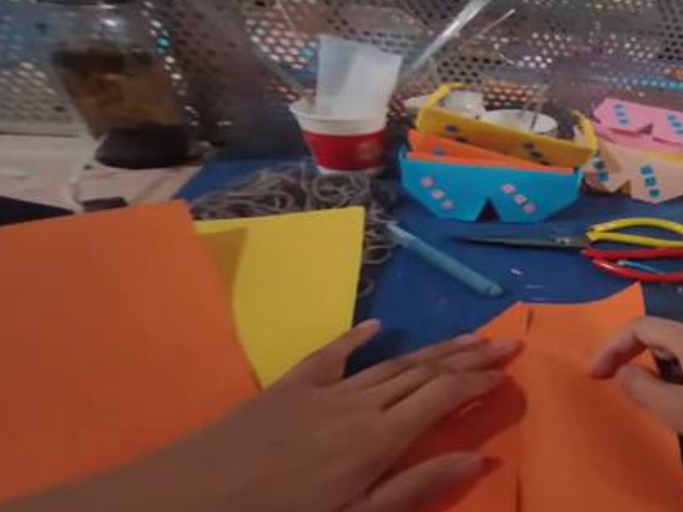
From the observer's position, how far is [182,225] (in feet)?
1.374

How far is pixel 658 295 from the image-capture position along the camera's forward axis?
34.6cm

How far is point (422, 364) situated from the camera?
30.1cm

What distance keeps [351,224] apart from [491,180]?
110 mm

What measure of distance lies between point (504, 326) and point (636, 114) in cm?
32.2

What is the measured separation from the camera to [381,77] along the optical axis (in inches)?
18.77

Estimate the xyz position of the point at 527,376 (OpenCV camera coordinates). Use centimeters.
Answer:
(9.1, 9.1, 30.1)

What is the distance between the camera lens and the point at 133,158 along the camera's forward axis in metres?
0.604

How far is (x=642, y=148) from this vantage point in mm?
449

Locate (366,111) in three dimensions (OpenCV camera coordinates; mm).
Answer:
(14, -155, 488)

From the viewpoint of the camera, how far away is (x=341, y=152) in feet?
1.696

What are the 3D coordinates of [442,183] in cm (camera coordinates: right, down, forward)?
(6.8, -7.6, 45.6)

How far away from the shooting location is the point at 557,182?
0.430m

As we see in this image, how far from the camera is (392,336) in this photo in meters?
0.356
